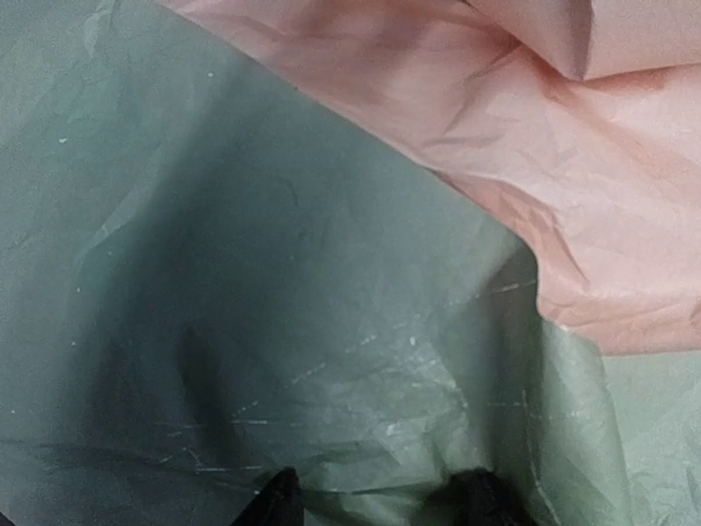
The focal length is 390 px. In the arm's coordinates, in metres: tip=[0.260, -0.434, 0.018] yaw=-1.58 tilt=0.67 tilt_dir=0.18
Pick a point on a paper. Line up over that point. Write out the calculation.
Paper: pixel (616, 173)
Going straight down, the gripper lands at: (385, 493)
Offset right in the image ≈ 0.071 m
Offset up in the image ≈ 0.090 m
Image right, in the arm's axes = (cos(yaw), sin(yaw)) = (cos(-1.58), sin(-1.58)) = (-0.009, -1.000)
Image up, in the arm's axes = (-sin(yaw), cos(yaw)) = (1.000, -0.009)
Move = offset right · image right + offset up · image up = 0.071 · (-0.009, -1.000) + 0.090 · (1.000, -0.009) = (0.089, -0.072) m
New position = tip + move = (0.260, -0.434) + (0.089, -0.072) = (0.349, -0.506) m
Length of the move = √(0.089² + (-0.072)²) = 0.114 m
Lined up before moving (within 0.02 m)? 0.114 ≥ 0.02, so no
